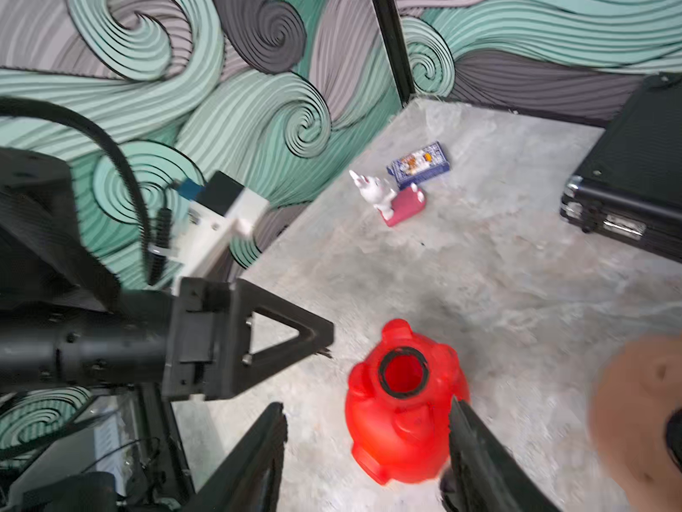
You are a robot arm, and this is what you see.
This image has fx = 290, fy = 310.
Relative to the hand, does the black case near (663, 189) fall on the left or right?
right
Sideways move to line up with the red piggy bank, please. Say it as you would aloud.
right four centimetres
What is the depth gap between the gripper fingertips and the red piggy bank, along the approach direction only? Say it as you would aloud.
eleven centimetres
